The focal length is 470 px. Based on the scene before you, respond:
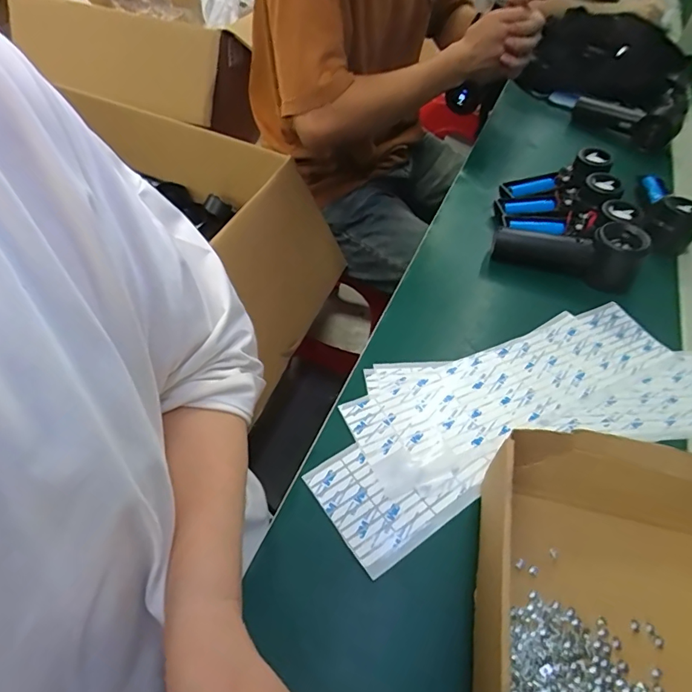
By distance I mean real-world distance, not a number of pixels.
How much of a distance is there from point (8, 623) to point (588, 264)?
22.70 inches

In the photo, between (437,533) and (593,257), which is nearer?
(437,533)

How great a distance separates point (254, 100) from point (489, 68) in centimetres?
41.3

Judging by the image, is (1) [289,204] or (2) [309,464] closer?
(2) [309,464]

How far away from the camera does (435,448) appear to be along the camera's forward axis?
39.9 centimetres

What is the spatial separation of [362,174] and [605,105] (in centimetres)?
44.0

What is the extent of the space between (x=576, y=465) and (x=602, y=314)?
0.230 metres

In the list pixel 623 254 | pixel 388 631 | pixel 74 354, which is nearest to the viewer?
pixel 74 354

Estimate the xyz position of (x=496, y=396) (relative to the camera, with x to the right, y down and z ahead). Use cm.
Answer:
(14.0, 4.7, 43.9)

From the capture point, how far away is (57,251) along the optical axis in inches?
8.49

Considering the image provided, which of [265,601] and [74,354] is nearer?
[74,354]

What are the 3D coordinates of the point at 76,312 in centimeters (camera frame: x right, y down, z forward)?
(-12.6, -1.6, 22.2)

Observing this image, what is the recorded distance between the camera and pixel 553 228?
583 millimetres

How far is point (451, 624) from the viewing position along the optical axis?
0.315 meters

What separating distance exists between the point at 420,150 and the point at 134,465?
1.013 m

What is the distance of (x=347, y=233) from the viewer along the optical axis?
2.931ft

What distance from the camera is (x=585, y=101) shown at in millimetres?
827

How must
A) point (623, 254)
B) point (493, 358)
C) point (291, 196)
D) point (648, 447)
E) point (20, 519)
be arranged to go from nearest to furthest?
point (20, 519) < point (648, 447) < point (493, 358) < point (623, 254) < point (291, 196)

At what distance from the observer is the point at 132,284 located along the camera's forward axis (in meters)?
0.267

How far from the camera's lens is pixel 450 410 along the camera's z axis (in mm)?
425

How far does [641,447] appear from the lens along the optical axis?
0.356m

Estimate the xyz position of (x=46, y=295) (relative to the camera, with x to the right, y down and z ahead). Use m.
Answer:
(-0.132, -0.022, 0.208)

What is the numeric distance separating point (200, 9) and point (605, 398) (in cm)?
153.3
